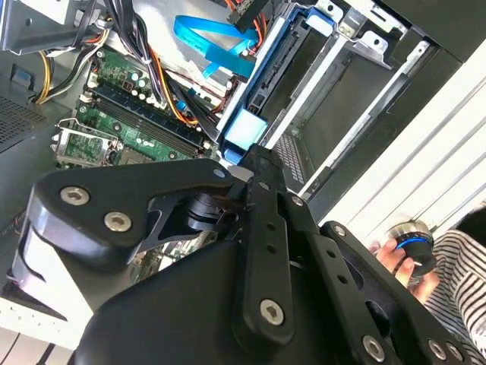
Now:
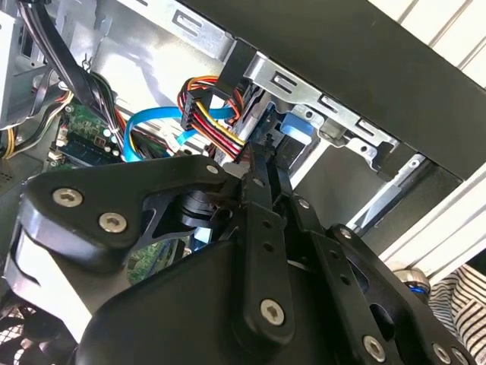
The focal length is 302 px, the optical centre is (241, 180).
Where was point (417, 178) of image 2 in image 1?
[422, 64]
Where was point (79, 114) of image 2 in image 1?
[109, 59]
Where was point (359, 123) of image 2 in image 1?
[373, 9]
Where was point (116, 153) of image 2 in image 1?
[142, 97]
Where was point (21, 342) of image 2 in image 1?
hidden
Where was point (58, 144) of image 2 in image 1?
[89, 85]
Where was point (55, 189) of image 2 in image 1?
on the gripper
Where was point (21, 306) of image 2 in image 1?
hidden
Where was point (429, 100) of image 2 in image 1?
out of view
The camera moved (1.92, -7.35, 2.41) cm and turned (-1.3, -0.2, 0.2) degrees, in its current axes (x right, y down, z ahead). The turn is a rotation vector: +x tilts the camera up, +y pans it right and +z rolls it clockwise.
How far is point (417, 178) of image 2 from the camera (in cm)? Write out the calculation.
Same point in image 1: (422, 64)
Lens distortion: small
Corrected for the turn = (422, 64) rotated by (1.3, 0.2, -0.2) degrees = (425, 55)
Disparity in y = 55 - 178 = -123 px
Pixels from centre = 55 - 180 = -125 px
Depth = (focal length * move down - pixels from centre * move ahead) / disparity = (302 * (-7.35) - (-125) * 2.41) / (-123) = (-2219.7 - (-301.25)) / (-123) = -1918.45 / (-123) = 15.6 cm
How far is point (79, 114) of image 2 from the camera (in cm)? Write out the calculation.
Same point in image 1: (109, 59)
Lens distortion: small
Corrected for the turn = (109, 59) rotated by (1.3, 0.2, -0.2) degrees = (109, 52)
Disparity in y = 52 - 114 = -62 px
Pixels from centre = 52 - 180 = -128 px
Depth = (focal length * move down - pixels from centre * move ahead) / disparity = (302 * (-7.35) - (-128) * 2.41) / (-62) = (-2219.7 - (-308.48)) / (-62) = -1911.22 / (-62) = 30.8 cm
